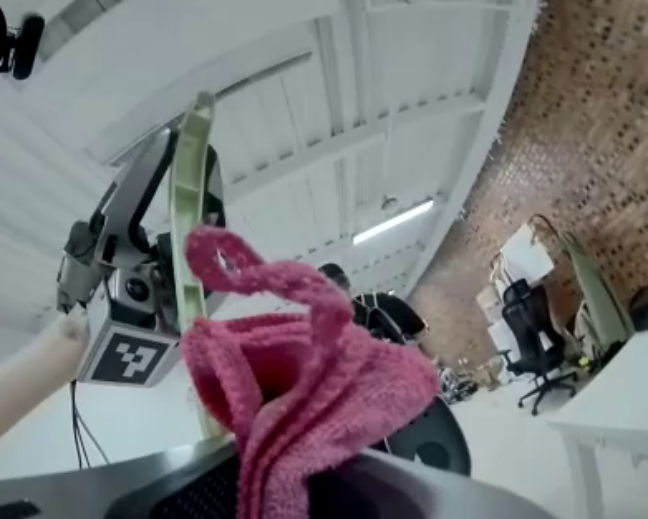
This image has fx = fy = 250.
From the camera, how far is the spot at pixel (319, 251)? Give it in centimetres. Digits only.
381.3
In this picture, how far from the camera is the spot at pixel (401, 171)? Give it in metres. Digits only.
3.168
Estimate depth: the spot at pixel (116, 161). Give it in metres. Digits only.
1.190
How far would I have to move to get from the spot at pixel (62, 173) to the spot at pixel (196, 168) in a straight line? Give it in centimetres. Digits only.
209.0
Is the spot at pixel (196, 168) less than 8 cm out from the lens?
No
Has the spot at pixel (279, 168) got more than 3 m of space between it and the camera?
No
